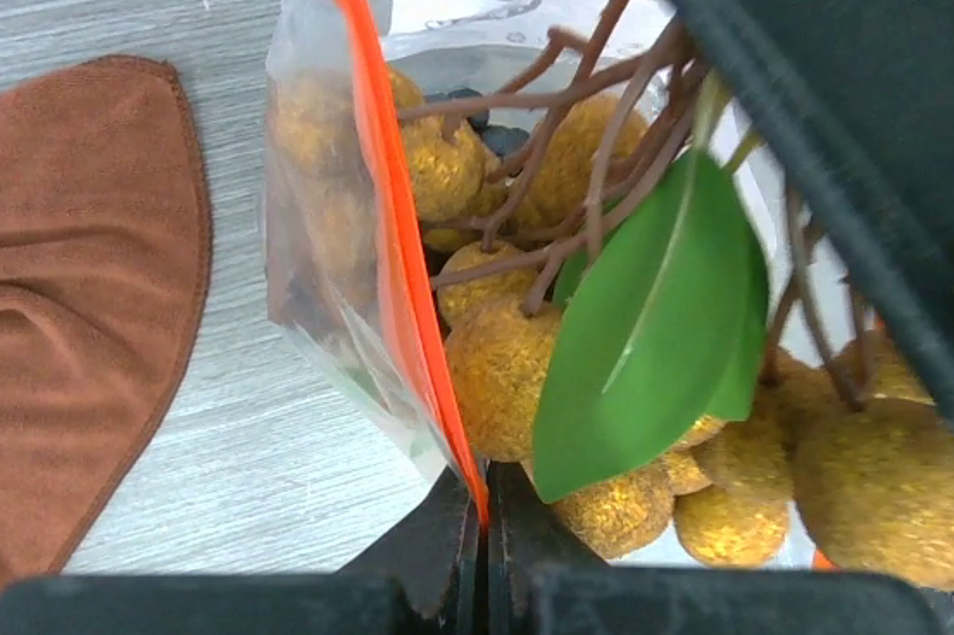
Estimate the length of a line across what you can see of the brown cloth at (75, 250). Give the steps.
Actual span ≈ 22.5 cm
Edges: (75, 66), (75, 549)
Apparent span = 549 - 66 = 483 px
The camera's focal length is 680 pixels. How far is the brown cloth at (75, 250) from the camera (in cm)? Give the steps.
Depth = focal length * actual span / apparent span = 680 * 22.5 / 483 = 31.7 cm
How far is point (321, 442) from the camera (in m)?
0.349
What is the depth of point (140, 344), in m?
0.318
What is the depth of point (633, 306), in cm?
9.4
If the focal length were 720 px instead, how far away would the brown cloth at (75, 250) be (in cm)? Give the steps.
Depth = focal length * actual span / apparent span = 720 * 22.5 / 483 = 33.5 cm
